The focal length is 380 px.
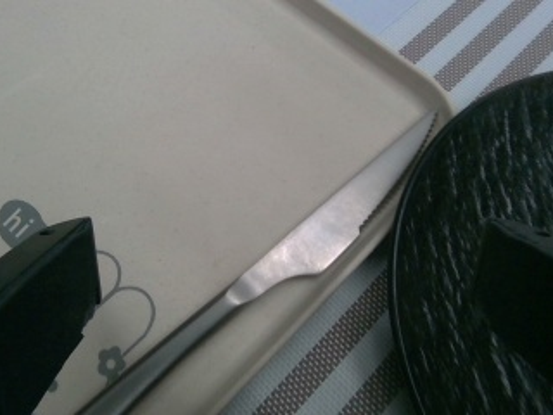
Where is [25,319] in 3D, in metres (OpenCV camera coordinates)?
(-0.043, 0.019, 0.061)

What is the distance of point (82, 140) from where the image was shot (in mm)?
174

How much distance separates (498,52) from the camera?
0.680ft

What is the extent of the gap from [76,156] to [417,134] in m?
0.160

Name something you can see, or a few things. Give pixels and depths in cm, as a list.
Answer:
- plate (514,173): 16.5 cm
- knife (298,260): 15.8 cm

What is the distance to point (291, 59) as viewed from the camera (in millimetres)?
196

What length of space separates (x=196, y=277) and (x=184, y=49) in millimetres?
121

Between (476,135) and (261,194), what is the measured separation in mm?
94

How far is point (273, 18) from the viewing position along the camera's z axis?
204 mm

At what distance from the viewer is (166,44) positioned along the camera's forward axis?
19.6 centimetres

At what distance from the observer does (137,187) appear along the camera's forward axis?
0.168 metres

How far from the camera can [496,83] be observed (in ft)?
0.656

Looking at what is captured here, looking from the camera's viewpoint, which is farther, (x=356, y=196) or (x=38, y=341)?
(x=356, y=196)

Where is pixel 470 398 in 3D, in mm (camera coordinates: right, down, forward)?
(66, 65, 132)

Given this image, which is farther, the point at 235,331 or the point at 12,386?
the point at 235,331

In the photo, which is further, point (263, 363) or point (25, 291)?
point (263, 363)

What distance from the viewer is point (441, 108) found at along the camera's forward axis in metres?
0.181

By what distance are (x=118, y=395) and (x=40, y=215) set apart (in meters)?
0.085
